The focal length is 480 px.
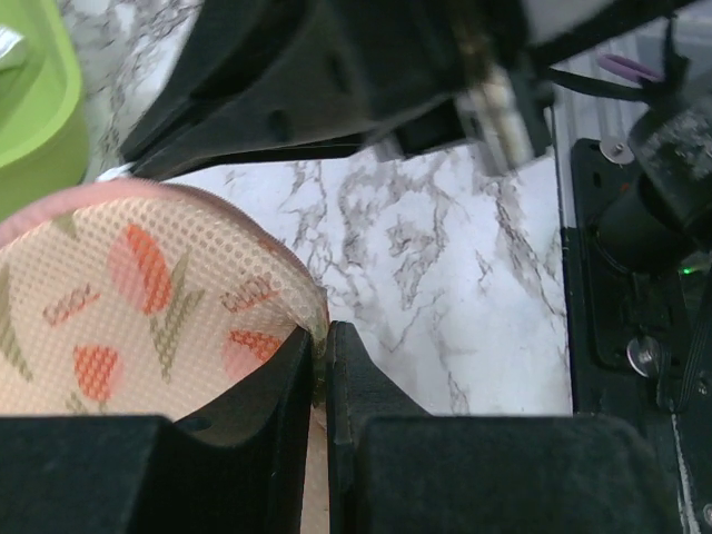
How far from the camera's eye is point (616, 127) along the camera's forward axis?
432 millimetres

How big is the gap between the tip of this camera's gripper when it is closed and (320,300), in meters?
0.016

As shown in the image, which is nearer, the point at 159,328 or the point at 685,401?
the point at 159,328

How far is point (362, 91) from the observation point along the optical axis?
7.7 cm

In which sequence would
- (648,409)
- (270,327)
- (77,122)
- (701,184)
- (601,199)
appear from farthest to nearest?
(601,199)
(648,409)
(77,122)
(701,184)
(270,327)

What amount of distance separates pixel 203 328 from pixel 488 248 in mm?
260

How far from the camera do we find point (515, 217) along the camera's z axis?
375 millimetres

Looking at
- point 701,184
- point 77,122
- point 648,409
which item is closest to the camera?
point 701,184

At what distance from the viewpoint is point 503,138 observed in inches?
3.29

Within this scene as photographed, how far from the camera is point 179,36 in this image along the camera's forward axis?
42.8cm

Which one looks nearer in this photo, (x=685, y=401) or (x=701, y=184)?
(x=701, y=184)

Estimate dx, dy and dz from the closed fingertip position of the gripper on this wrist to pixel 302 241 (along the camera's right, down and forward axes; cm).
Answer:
(-2.8, -3.8, 19.6)

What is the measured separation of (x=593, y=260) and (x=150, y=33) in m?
0.418

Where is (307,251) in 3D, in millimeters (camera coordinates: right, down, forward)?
(-35, -11, 342)

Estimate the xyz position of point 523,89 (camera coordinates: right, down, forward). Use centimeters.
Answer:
(2.9, -3.0, 8.3)

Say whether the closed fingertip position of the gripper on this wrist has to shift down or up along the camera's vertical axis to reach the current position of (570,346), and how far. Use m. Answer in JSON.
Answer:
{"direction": "down", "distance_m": 0.034}

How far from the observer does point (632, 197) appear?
0.328m

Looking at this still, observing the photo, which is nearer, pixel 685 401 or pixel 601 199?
pixel 685 401

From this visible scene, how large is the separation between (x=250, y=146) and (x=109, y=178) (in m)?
0.071

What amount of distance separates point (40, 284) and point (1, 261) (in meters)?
0.015

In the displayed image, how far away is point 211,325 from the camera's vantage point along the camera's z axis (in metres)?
0.145

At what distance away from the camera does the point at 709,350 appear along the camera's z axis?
0.336 m

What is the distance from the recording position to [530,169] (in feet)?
1.310

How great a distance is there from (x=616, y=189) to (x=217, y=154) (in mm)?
361

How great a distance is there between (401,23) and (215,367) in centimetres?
11.2

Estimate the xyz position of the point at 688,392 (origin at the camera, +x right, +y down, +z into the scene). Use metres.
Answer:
(0.208, 0.079, 0.303)

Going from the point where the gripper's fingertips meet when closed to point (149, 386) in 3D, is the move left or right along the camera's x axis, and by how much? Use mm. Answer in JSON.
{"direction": "left", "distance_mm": 55}
